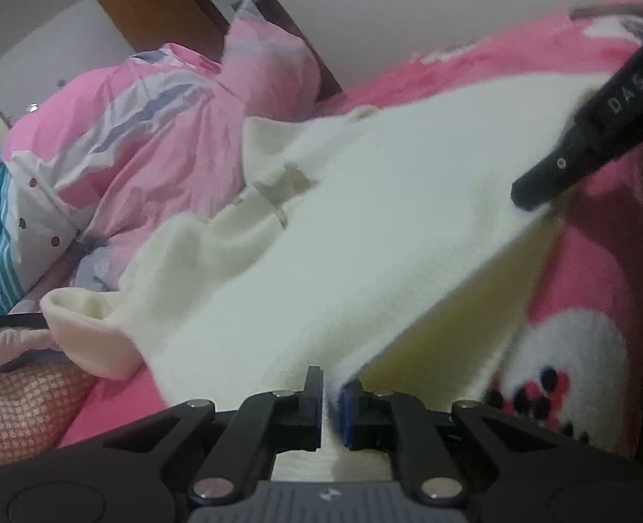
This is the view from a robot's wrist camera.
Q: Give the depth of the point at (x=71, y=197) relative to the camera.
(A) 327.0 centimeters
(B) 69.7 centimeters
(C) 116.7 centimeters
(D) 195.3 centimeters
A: B
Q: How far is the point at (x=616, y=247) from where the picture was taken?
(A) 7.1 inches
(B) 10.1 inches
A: A
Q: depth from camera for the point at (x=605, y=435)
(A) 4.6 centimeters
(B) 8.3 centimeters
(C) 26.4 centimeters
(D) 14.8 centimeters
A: D
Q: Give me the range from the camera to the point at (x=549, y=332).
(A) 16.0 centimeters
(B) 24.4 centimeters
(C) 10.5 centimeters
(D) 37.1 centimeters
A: A
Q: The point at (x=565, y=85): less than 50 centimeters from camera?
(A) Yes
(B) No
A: A
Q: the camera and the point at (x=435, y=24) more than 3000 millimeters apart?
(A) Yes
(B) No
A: B
